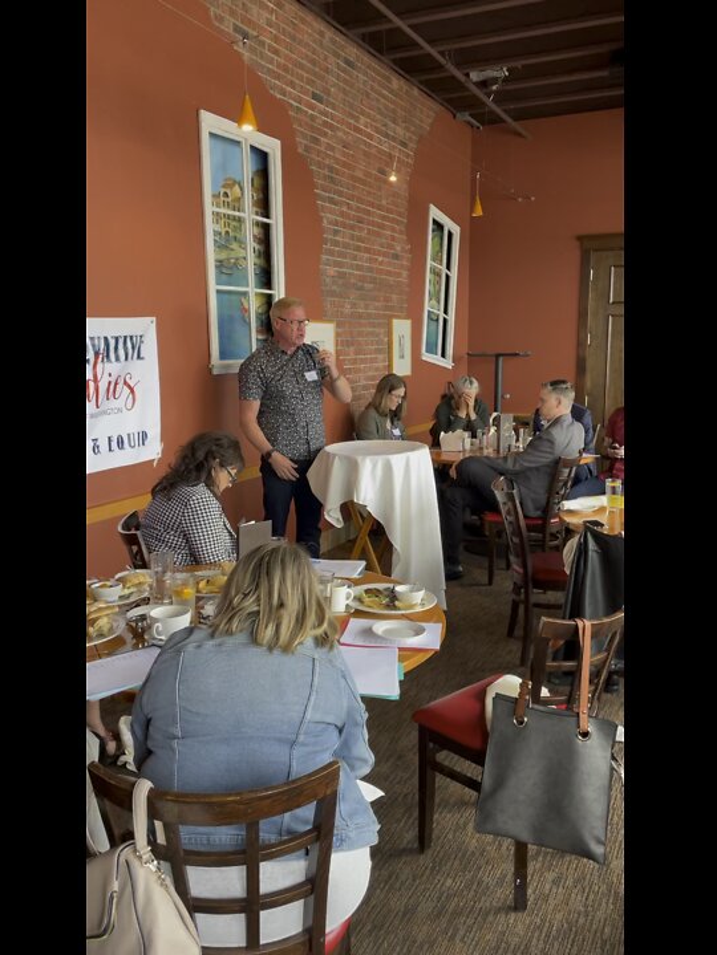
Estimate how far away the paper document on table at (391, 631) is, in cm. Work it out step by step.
Endpoints: (343, 630), (443, 636)
Actual size ≈ 26.8 cm
Size in pixels = √((443 - 343)² + (636 - 630)²) = 100 px
Focal length ≈ 910 px
Depth = focal length × actual size / size in pixels = 910 × 26.8 / 100 = 243.9 cm
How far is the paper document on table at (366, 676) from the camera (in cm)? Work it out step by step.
Endpoints: (339, 647), (398, 698)
Actual size ≈ 19.3 cm
Size in pixels = √((398 - 339)² + (698 - 647)²) = 78 px
Depth = focal length × actual size / size in pixels = 910 × 19.3 / 78 = 225.2 cm
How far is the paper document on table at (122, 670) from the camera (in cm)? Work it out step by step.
Endpoints: (85, 671), (159, 651)
Actual size ≈ 19.1 cm
Size in pixels = √((159 - 85)² + (671 - 651)²) = 77 px
Depth = focal length × actual size / size in pixels = 910 × 19.1 / 77 = 225.7 cm
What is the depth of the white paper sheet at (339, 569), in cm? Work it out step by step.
Endpoints: (314, 568), (365, 570)
Actual size ≈ 17.3 cm
Size in pixels = √((365 - 314)² + (570 - 568)²) = 51 px
Depth = focal length × actual size / size in pixels = 910 × 17.3 / 51 = 308.7 cm
